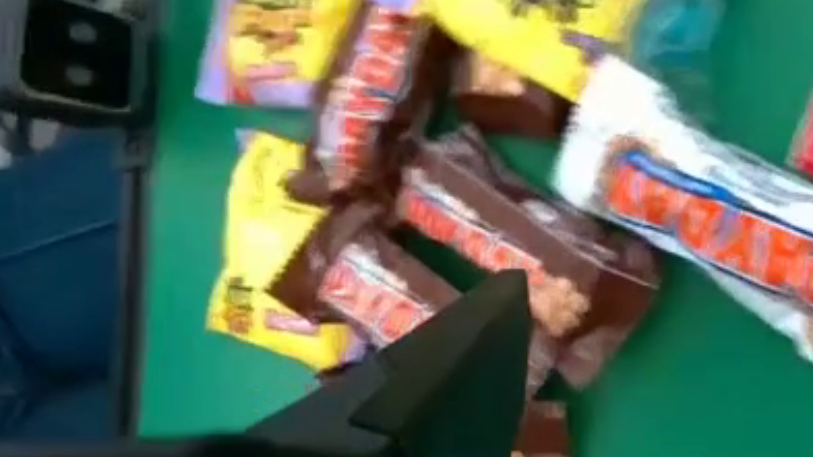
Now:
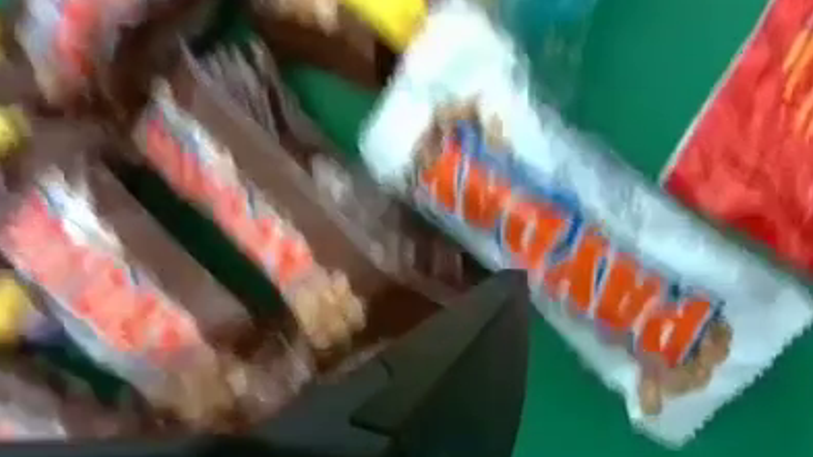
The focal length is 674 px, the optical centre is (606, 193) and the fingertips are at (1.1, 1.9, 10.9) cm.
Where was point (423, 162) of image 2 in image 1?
[606, 186]
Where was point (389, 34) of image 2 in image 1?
[561, 94]
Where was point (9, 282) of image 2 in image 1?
[332, 324]
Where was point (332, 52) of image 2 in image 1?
[520, 118]
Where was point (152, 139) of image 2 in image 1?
[410, 207]
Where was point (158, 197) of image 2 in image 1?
[421, 247]
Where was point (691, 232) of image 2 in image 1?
out of view
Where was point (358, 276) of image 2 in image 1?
[577, 279]
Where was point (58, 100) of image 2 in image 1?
[346, 192]
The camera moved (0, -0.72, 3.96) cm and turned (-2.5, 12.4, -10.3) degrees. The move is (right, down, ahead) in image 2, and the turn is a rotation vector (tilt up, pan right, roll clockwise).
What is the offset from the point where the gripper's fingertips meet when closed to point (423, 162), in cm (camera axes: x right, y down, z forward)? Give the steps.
In image 1: (606, 186)
Lens distortion: small
With the camera's turn undone = (606, 186) rotated by (2.5, -12.4, 10.3) degrees = (462, 143)
Parallax in x = 462 − 423 = 39 px
Pixels from centre = 462 − 606 = -144 px
Depth = (focal length × move right − pixels from centre × move ahead) / parallax = (674 × 0 − (-144) × 3.96) / 39 = (0 − (-570.24)) / 39 = 570.24 / 39 = 14.6 cm
Right of the camera = (x − centre x) × depth / focal length = (423 − 606) × 14.6 / 674 = -4.0 cm
Down from the camera = (y − centre y) × depth / focal length = (162 − 193) × 14.6 / 674 = -0.7 cm
Offset = (right, down, depth) − fingertips = (-4.0, -0.7, 14.6) − (1.1, 1.9, 10.9) = (-5.1, -2.6, 3.7) cm
Would the fingertips close on that exact spot? no
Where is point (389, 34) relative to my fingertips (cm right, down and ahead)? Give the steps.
In image 1: (561, 94)
Lens distortion: small
With the camera's turn undone = (561, 94) rotated by (2.5, -12.4, 10.3) degrees = (432, 39)
Parallax in x = 432 − 389 = 43 px
Pixels from centre = 432 − 606 = -174 px
Depth = (focal length × move right − pixels from centre × move ahead) / parallax = (674 × 0 − (-174) × 3.96) / 43 = (0 − (-689.04)) / 43 = 689.04 / 43 = 16.0 cm
Right of the camera = (x − centre x) × depth / focal length = (389 − 606) × 16.0 / 674 = -5.2 cm
Down from the camera = (y − centre y) × depth / focal length = (34 − 193) × 16.0 / 674 = -3.8 cm
Offset = (right, down, depth) − fingertips = (-5.2, -3.8, 16.0) − (1.1, 1.9, 10.9) = (-6.3, -5.7, 5.1) cm
Would the fingertips close on that exact spot? no
